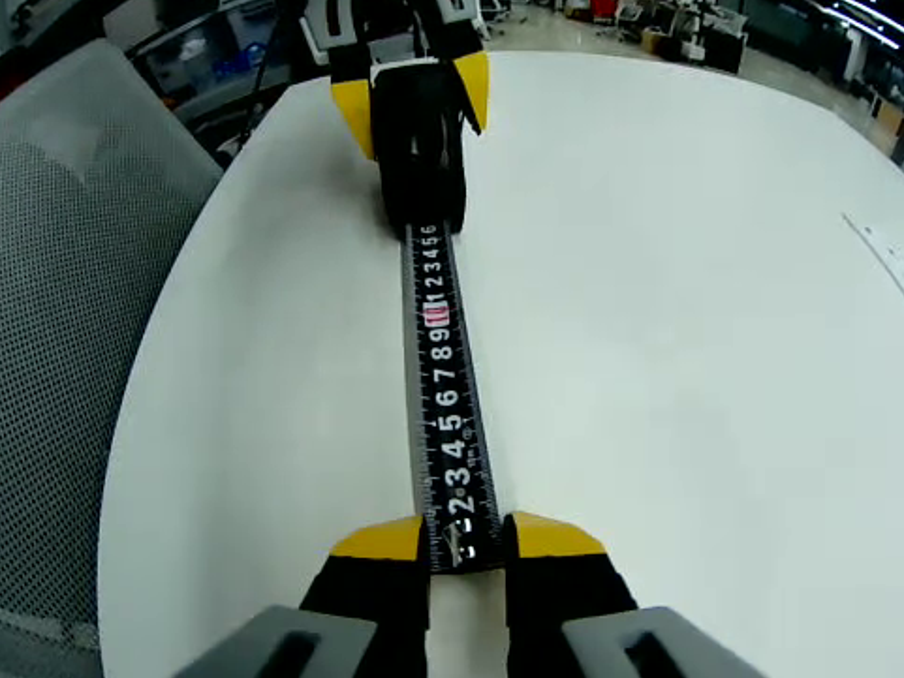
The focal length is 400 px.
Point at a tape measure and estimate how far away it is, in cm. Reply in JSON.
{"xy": [461, 515], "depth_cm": 11.3}
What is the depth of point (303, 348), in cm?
17.5
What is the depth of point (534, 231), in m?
0.218
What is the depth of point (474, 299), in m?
0.189
